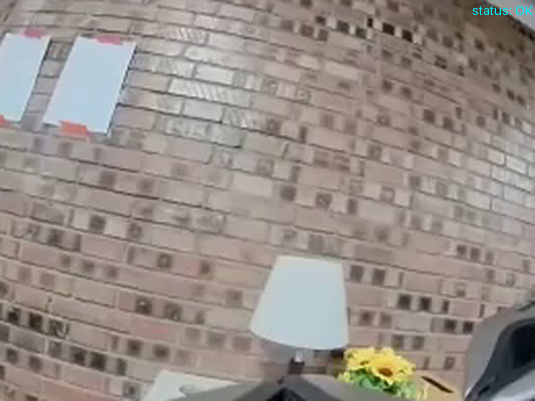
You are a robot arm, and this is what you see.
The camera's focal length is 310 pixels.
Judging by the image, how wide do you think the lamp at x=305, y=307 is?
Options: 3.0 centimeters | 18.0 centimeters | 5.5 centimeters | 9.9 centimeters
18.0 centimeters
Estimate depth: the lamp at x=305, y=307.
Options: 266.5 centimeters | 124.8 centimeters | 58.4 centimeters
58.4 centimeters
